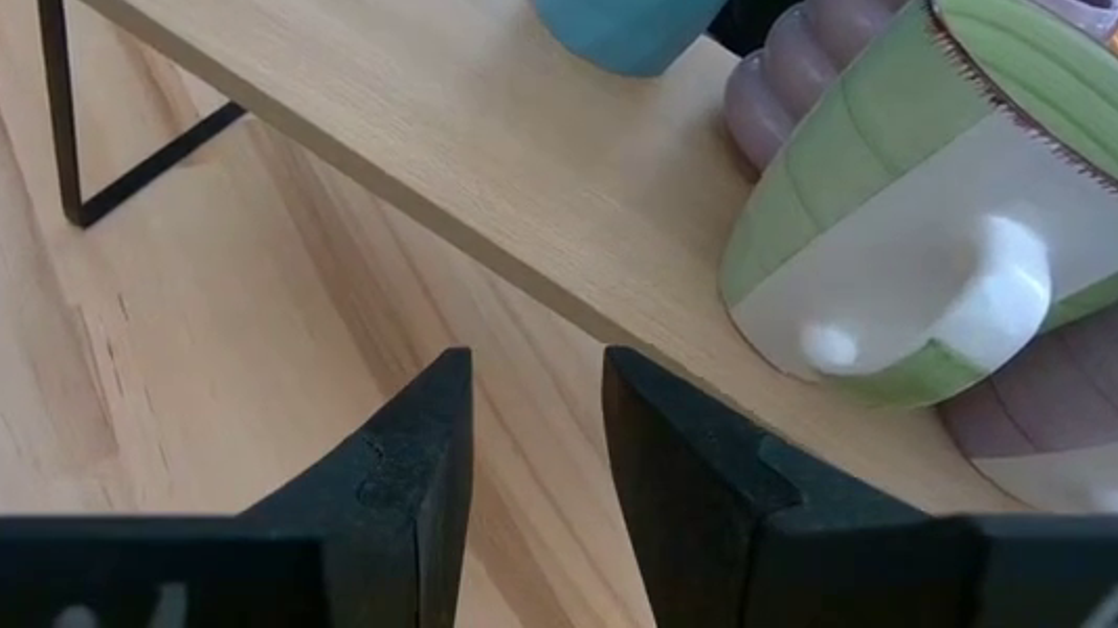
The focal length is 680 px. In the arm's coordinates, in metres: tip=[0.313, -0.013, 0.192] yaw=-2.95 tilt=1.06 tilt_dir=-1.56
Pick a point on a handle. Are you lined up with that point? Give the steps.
Handle: at (985, 327)
Where the gripper would land if lowered straight down: (341, 619)
Gap right in the image: about 0.090 m
Gap up in the image: about 0.019 m
Image right, in the arm's axes = (cos(yaw), sin(yaw)) = (cos(-2.95), sin(-2.95)) = (-0.982, -0.190)
Image up, in the arm's axes = (-sin(yaw), cos(yaw)) = (0.190, -0.982)
Move = gap right * image right + gap up * image up = 0.090 * (-0.982, -0.190) + 0.019 * (0.190, -0.982) = (-0.085, -0.036) m
Goal = tip + move = (0.313, -0.013) + (-0.085, -0.036) = (0.228, -0.049) m
Distance to move = sqrt((-0.085)^2 + (-0.036)^2) = 0.092 m
Lined up (within 0.02 m)? 0.092 >= 0.02, so no
